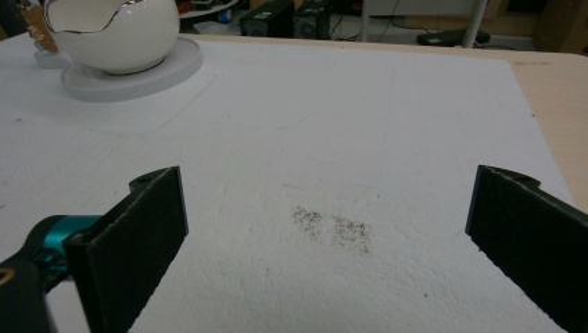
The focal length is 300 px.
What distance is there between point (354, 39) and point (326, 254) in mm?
roughly 2118 millimetres

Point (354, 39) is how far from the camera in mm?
roughly 2047 millimetres

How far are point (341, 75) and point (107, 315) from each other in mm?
roughly 328 millimetres

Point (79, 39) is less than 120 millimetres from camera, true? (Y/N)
N

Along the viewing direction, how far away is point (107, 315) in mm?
roughly 57 millimetres

